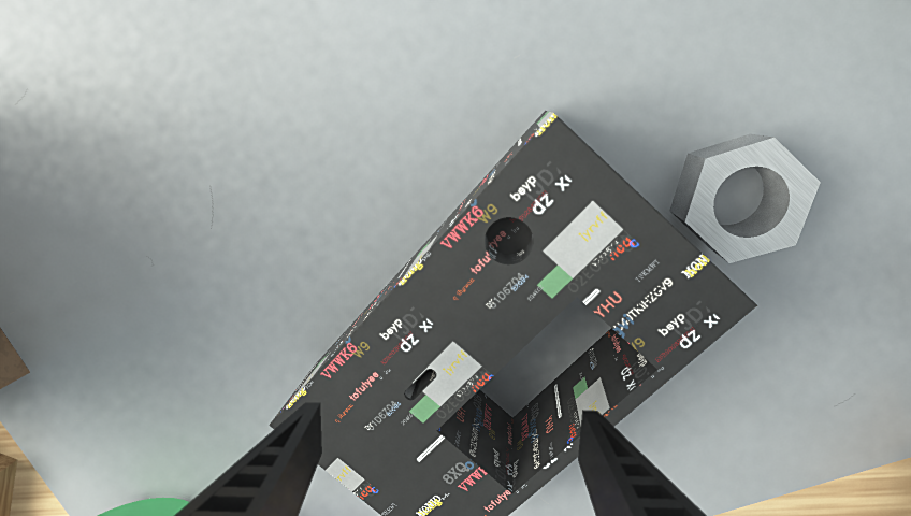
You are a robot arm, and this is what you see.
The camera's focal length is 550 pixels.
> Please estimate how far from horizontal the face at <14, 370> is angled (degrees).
~90 deg
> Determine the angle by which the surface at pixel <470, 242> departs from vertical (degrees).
~90 deg
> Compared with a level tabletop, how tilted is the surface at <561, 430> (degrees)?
~90 deg
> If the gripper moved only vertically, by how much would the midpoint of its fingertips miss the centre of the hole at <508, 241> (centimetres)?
~4.5 cm
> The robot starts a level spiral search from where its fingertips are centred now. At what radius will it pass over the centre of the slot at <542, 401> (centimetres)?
~2.9 cm
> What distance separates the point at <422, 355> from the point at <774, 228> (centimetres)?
~12.8 cm
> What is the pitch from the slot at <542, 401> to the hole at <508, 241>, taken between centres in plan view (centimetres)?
~5.6 cm
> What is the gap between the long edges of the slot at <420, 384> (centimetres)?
~0.4 cm
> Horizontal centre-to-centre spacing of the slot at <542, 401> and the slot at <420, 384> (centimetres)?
~4.1 cm
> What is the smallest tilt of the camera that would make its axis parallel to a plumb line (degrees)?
~17 deg
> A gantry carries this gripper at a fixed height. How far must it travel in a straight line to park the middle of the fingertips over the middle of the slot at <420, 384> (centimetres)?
~1.7 cm
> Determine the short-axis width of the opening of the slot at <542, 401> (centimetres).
~3.6 cm
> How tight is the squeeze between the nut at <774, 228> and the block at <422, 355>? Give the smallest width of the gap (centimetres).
~0.4 cm
